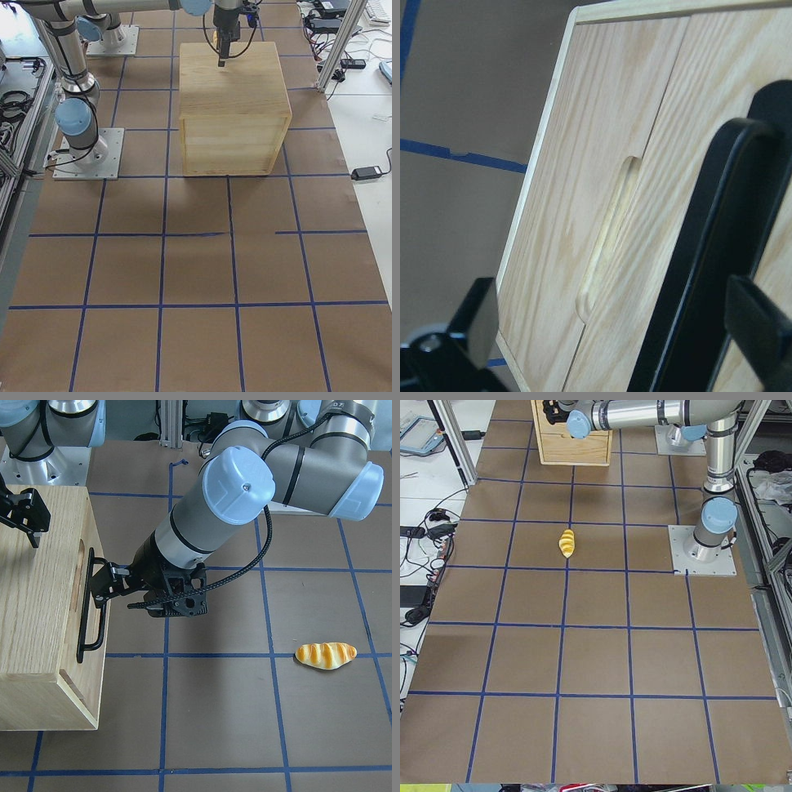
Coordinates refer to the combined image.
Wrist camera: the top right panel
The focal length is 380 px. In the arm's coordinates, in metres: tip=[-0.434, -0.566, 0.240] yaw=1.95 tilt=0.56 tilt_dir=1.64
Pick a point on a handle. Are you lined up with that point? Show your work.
Handle: pixel (707, 261)
Spot straight below the gripper: (468, 157)
Offset right in the picture ≈ 0.031 m
Offset up in the picture ≈ 0.013 m, after correcting for the viewing angle (in raw pixels, the point is below the landing spot)
Picture right, in the arm's axes = (cos(yaw), sin(yaw)) = (cos(1.95), sin(1.95)) = (-0.370, 0.929)
Picture up, in the arm's axes = (-sin(yaw), cos(yaw)) = (-0.929, -0.370)
Move = offset right × picture right + offset up × picture up = 0.031 × (-0.370, 0.929) + 0.013 × (-0.929, -0.370) = (-0.024, 0.024) m
Target = tip + move = (-0.434, -0.566) + (-0.024, 0.024) = (-0.458, -0.542) m
Length of the move = √((-0.024)² + 0.024²) = 0.034 m
Lined up (within 0.02 m)? 0.034 ≥ 0.02, so no
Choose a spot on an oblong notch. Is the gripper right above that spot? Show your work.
Oblong notch: pixel (610, 238)
Spot straight below the gripper: (468, 157)
Offset right in the picture ≈ 0.051 m
Offset up in the picture ≈ -0.024 m
Picture right, in the arm's axes = (cos(yaw), sin(yaw)) = (cos(1.95), sin(1.95)) = (-0.370, 0.929)
Picture up, in the arm's axes = (-sin(yaw), cos(yaw)) = (-0.929, -0.370)
Move = offset right × picture right + offset up × picture up = 0.051 × (-0.370, 0.929) + (-0.024) × (-0.929, -0.370) = (0.003, 0.056) m
Target = tip + move = (-0.434, -0.566) + (0.003, 0.056) = (-0.431, -0.510) m
Length of the move = √(0.003² + 0.056²) = 0.056 m
Lined up (within 0.02 m)? 0.056 ≥ 0.02, so no
